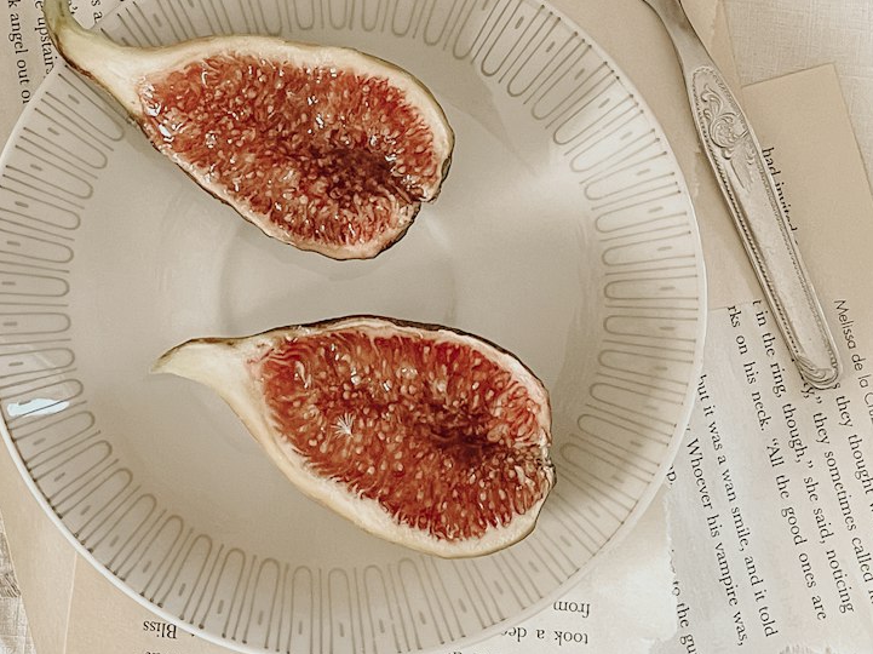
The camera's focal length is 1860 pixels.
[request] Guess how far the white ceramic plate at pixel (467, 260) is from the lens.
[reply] 44.7 cm
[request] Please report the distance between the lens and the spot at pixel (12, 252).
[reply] 43.6 cm
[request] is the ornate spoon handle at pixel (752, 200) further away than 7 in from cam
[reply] yes
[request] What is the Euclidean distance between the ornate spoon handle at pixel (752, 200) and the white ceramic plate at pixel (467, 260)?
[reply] 7.0 cm
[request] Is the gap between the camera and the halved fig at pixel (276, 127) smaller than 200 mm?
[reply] no
